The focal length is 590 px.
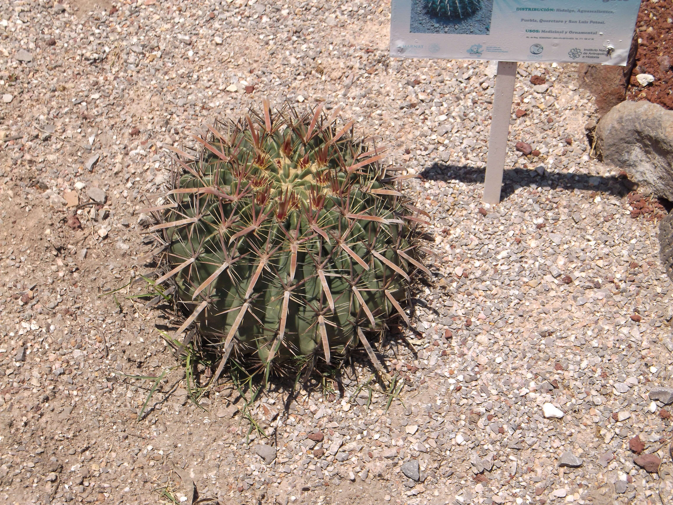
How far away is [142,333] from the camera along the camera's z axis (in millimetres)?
3134

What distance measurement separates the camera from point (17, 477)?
2.61 metres

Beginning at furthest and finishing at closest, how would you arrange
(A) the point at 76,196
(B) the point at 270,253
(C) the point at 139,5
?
(C) the point at 139,5
(A) the point at 76,196
(B) the point at 270,253

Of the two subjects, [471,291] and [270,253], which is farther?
[471,291]

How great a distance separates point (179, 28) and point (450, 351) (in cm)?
298

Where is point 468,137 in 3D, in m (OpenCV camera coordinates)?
(0.85, -0.74, 3.79)

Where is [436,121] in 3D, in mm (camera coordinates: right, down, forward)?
(653, -856, 3830)

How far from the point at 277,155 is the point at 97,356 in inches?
55.3

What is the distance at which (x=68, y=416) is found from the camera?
9.22 ft

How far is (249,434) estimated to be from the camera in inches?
111

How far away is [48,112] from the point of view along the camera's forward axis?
374 centimetres

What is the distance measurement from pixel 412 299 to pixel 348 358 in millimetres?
524

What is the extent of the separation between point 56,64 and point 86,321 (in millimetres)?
1938

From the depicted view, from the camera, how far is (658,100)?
3809 mm

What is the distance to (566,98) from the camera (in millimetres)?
3905

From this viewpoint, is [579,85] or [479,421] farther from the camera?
[579,85]

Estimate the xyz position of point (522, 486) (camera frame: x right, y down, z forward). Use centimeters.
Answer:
(88, 110, 275)

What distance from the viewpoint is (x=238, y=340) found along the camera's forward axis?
2655 millimetres

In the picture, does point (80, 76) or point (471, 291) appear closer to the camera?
point (471, 291)

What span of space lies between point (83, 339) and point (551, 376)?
2425 millimetres

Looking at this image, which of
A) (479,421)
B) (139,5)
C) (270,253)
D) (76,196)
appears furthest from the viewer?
(139,5)

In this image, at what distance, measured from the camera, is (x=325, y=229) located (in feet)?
8.06

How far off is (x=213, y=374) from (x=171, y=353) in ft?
0.89
